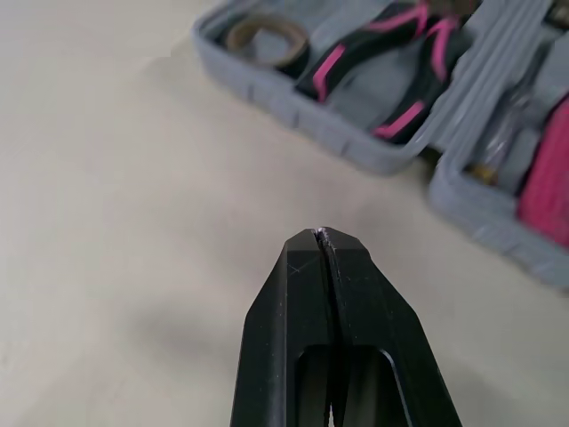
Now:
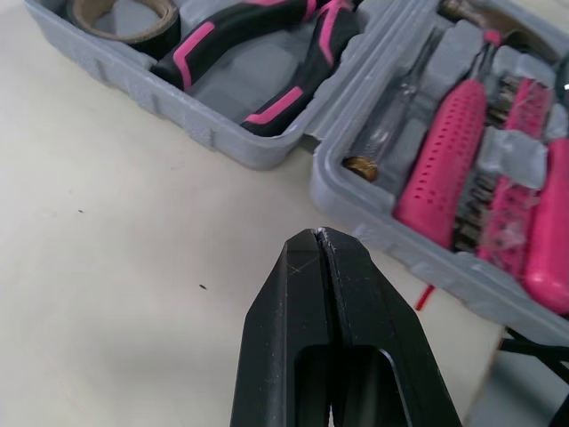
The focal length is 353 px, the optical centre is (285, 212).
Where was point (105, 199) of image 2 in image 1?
hidden
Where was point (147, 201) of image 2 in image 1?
hidden
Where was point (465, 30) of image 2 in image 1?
out of view
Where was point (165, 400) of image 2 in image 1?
out of view
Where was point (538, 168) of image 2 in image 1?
out of view
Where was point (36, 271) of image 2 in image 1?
hidden
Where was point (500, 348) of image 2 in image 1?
out of view
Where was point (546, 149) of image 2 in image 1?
out of view
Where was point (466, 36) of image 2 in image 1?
out of view
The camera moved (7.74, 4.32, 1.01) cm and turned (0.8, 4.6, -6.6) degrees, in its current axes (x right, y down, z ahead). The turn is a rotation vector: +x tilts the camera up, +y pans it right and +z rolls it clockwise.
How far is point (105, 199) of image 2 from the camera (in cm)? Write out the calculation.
Match in image 1: hidden, so can't triangulate
Depth ≈ 11.9 cm
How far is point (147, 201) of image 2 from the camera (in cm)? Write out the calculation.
Match in image 1: hidden, so can't triangulate
Depth ≈ 12.2 cm
